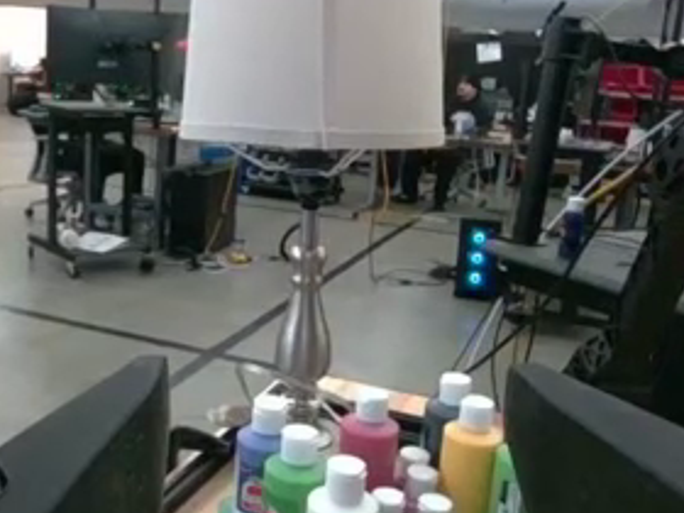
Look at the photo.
Give the 3D distance separating the spot at <318, 350> and the spot at <274, 18>. Answer in cm.
34.9 centimeters.

Give the 3D distance separating the spot at <108, 274> and the spot at <482, 52>. Answer in cm.
242.0 centimeters.

Give the 3D distance separating the spot at <460, 438> and the spot at <221, 338>. Answer in cm.
244.6 centimeters.

Give me the range from the camera to the spot at <482, 52>. Answer in cm.
450.2 centimeters.

The spot at <318, 350> — depth (cm)?
81.1 centimeters.

